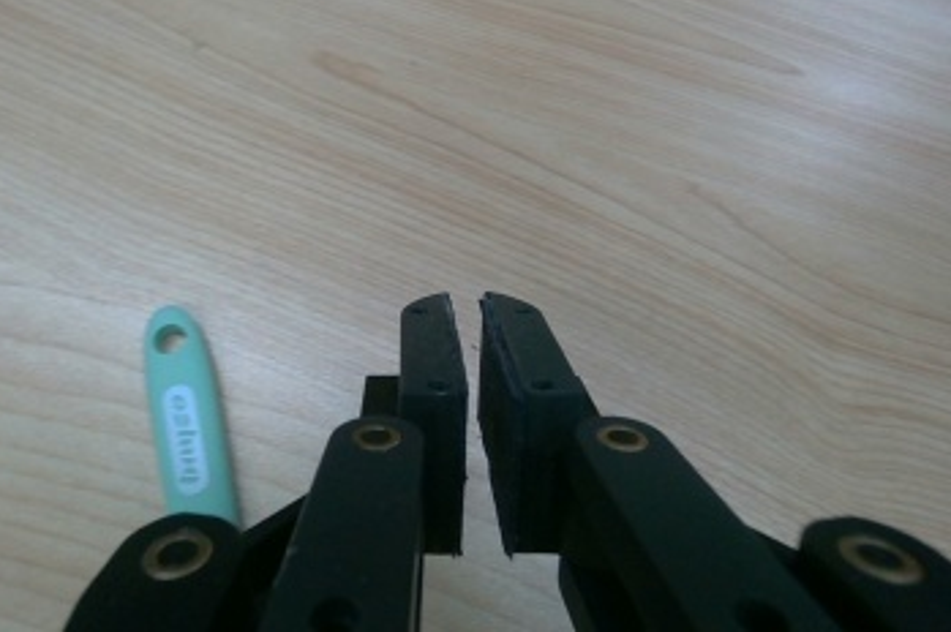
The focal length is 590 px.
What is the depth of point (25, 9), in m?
0.18
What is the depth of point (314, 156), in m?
0.17
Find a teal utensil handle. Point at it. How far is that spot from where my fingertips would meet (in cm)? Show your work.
Where the fingertips would meet: at (462, 339), depth ≈ 11.2 cm
Teal utensil handle: at (189, 434), depth ≈ 13.0 cm
Ahead = object depth − fingertip depth = 13.0 − 11.2 = 1.8 cm
Right of the fingertips ≈ -5.9 cm
Down from the fingertips ≈ 2.2 cm
Straight-line distance = √(ahead² + right² + down²) = √(1.8² + (-5.9)² + 2.2²) = 6.5 cm
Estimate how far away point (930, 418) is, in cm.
14.8
